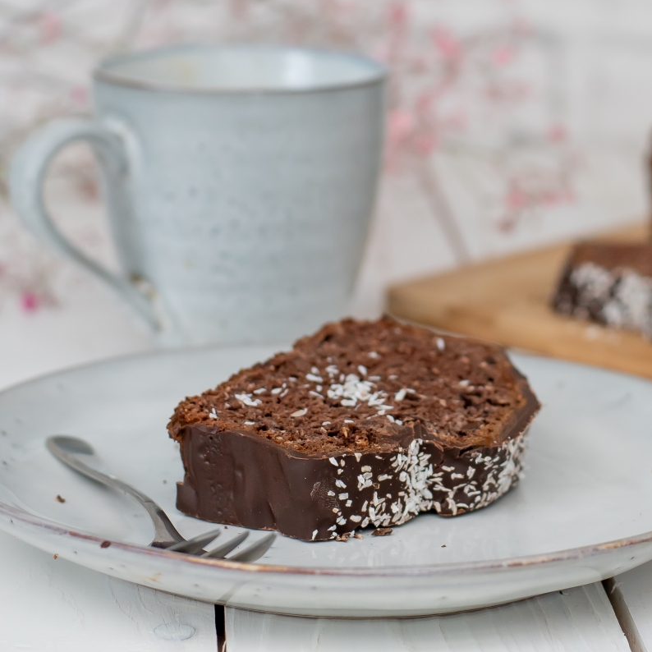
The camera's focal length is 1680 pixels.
spatial distance the mug handle near x=35, y=204 to the metal fork near x=159, y=519	7 inches
spatial distance the slice of chocolate cake near x=355, y=432 to the light blue mug near x=227, y=186	6 inches
spatial distance the point at x=334, y=149 to the fork handle near x=118, y=484	7 inches
spatial distance the point at x=477, y=387 to the point at x=184, y=500	3 inches
